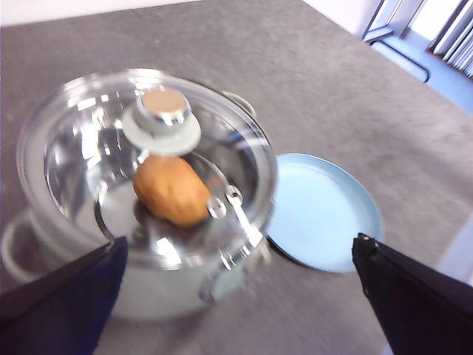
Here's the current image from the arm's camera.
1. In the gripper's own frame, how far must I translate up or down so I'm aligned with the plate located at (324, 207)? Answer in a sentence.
It's 15.2cm down in the gripper's frame.
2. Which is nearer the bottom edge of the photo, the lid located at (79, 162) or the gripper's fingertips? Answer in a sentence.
The gripper's fingertips are nearer the bottom of the photo than the lid located at (79, 162).
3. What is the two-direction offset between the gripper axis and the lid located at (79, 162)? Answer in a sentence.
It's 17.4cm left and 3.9cm down.
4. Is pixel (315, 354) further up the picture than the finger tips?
No.
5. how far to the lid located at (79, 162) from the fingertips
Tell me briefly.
29.0cm away.
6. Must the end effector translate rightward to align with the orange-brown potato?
no
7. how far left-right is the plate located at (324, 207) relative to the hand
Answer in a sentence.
I'd say 12.7cm right.
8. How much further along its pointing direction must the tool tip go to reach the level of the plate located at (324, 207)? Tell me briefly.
Approx. 35.4cm.
